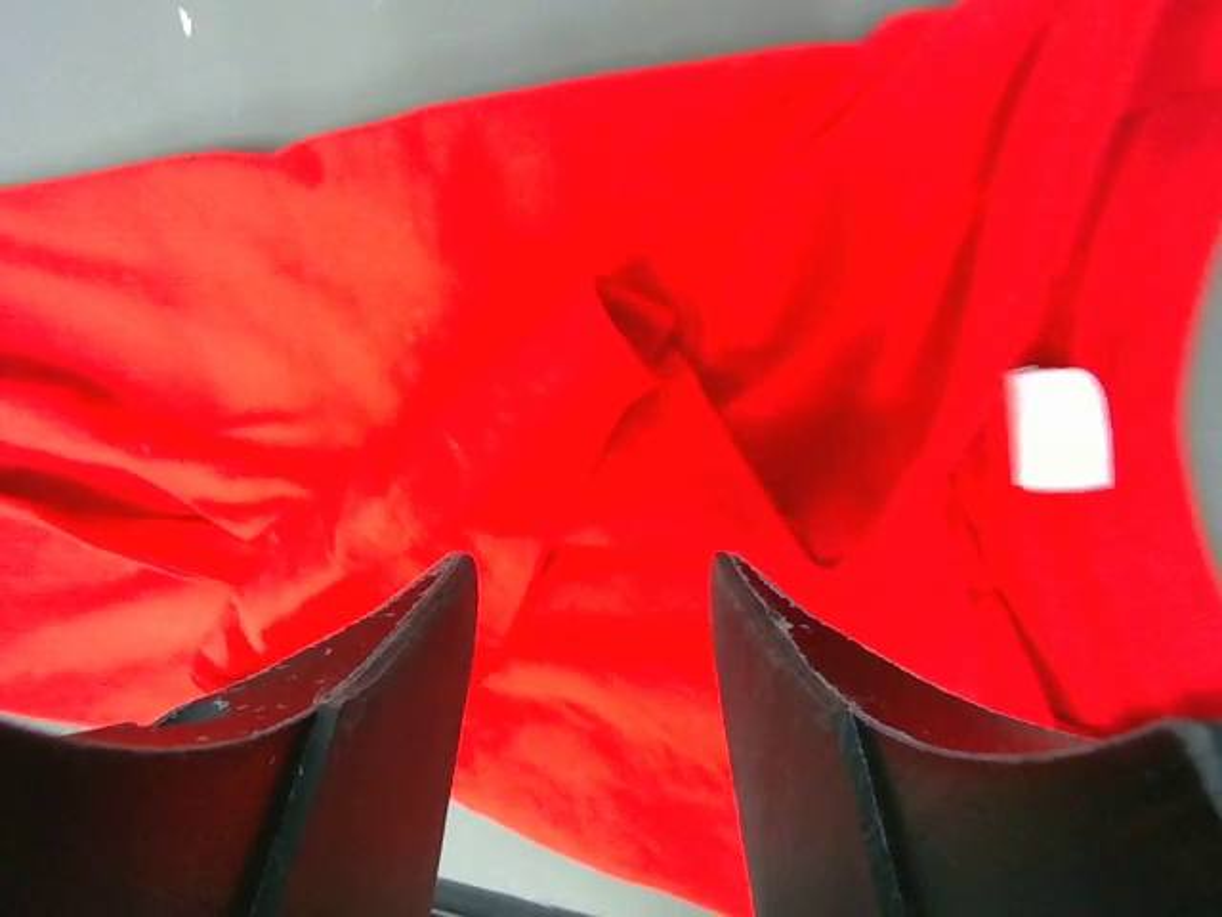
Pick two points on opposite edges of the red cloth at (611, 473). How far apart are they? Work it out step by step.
Real size: about 22.7 cm
Opposite edges: (611, 77), (611, 870)
Apparent size = 870 - 77 = 793 px
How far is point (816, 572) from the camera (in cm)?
19.1
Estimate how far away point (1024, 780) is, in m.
0.044
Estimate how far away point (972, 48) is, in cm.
15.1
